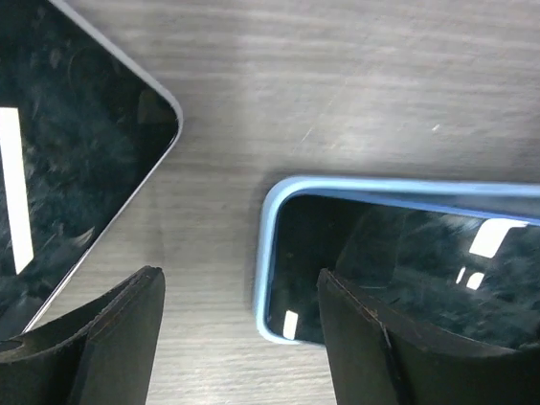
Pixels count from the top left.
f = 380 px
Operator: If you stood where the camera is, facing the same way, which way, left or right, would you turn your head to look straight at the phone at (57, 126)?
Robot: Left.
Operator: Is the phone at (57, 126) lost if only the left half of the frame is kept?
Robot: No.
